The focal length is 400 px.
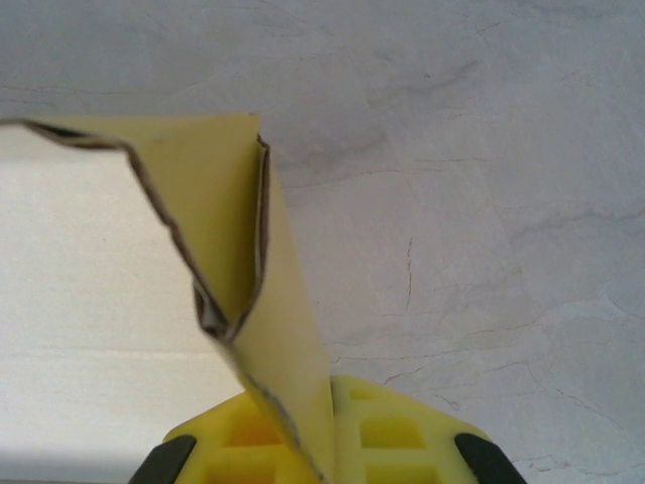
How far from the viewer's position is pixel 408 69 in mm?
259

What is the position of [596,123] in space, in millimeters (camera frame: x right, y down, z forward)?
(225, -97, 317)

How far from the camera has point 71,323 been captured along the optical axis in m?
0.19

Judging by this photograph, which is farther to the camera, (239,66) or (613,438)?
(613,438)

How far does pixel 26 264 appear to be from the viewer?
0.18m

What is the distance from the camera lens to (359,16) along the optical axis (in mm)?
249

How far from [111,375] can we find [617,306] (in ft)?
1.19

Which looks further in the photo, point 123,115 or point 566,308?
point 566,308

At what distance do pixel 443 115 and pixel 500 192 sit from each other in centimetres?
6.8

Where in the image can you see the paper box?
[223, 202]

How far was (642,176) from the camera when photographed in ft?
1.09

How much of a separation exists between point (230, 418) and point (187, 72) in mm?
196

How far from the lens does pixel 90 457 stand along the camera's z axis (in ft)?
0.61

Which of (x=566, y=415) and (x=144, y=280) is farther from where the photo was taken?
(x=566, y=415)

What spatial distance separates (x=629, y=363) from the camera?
31.4cm

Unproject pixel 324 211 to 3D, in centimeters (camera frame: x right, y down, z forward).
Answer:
(0.4, -1.9, 23.4)

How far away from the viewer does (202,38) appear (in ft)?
0.71

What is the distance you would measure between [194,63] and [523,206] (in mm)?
239
